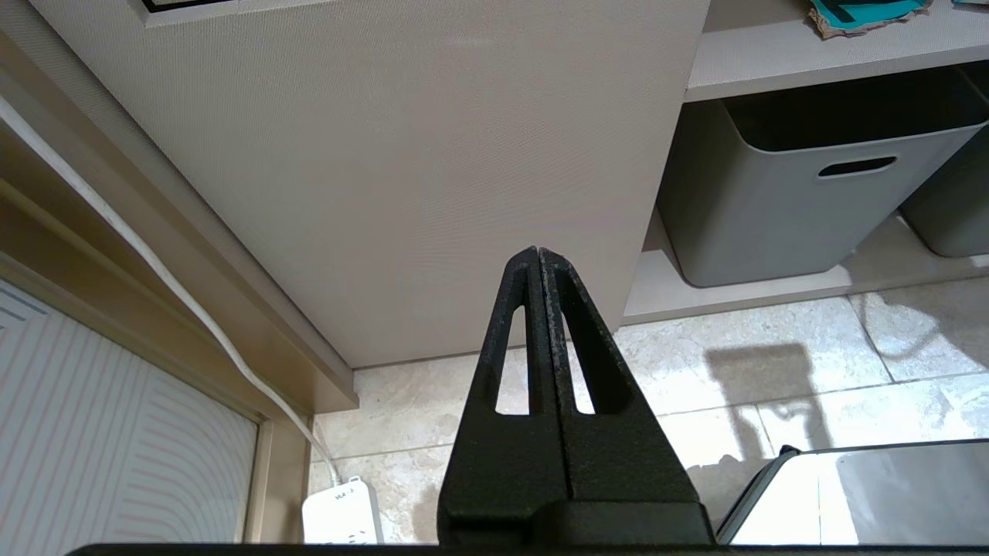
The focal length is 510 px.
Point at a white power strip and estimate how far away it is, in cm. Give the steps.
Pixel: (341, 522)
Edges: (302, 515), (377, 509)
Apparent size = sqrt((377 - 302)^2 + (515 - 509)^2) = 75 px
True size ≈ 10.6 cm
Distance = focal length * true size / apparent size = 510 * 10.6 / 75 = 72.1 cm
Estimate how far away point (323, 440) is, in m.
0.768
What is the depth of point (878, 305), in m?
0.767
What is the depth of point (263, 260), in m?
0.508
